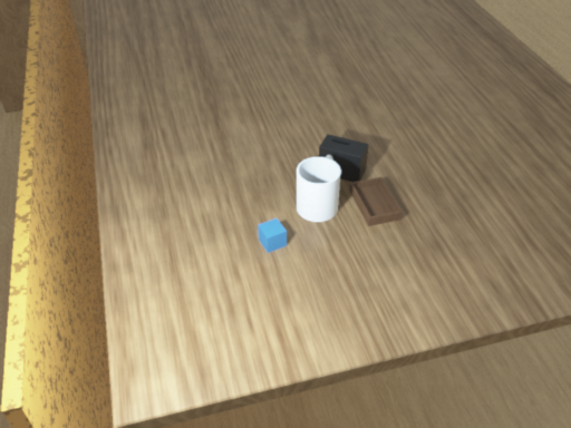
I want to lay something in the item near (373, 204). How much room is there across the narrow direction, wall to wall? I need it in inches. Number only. 2.0
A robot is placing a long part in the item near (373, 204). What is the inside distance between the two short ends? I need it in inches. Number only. 3.4
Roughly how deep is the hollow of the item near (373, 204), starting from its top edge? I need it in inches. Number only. 0.5
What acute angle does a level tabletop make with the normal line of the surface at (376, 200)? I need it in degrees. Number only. 90
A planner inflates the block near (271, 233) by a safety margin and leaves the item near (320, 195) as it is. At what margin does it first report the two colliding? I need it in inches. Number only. 2.2
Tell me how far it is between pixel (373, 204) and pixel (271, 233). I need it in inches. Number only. 7.8
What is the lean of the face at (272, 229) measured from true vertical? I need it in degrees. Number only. 89
